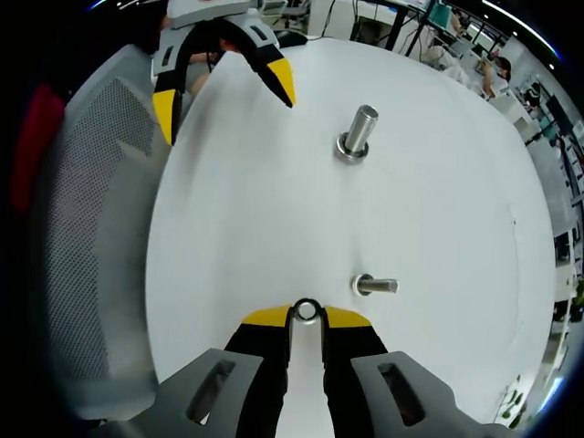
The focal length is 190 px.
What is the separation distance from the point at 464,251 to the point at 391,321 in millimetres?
136

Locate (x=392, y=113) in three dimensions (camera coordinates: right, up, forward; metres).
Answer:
(0.140, 0.163, 0.229)

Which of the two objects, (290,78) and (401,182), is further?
(401,182)

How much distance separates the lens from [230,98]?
0.223 metres

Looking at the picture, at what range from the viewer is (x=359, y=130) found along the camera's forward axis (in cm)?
15.6

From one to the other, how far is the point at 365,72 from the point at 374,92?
7.1 cm

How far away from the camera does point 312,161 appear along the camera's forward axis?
19.5cm

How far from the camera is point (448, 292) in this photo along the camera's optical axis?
6.40 inches

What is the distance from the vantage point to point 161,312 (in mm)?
145

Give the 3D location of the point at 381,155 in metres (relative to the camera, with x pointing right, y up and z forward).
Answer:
(0.098, 0.080, 0.203)

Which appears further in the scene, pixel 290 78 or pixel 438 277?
pixel 438 277

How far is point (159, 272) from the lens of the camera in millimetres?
157

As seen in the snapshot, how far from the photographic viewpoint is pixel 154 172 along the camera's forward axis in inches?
8.95

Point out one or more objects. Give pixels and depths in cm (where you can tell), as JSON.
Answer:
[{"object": "small upright bolt", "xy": [376, 286], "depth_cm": 13.0}, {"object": "mesh chair", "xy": [92, 229]}, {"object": "large upright bolt", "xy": [360, 126], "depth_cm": 15.0}, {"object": "small washer", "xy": [307, 304], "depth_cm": 12.9}]

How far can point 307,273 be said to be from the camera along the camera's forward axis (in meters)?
0.165

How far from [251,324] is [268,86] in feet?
0.645

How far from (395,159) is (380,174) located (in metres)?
0.037

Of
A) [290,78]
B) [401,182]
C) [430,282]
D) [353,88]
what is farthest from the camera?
[353,88]
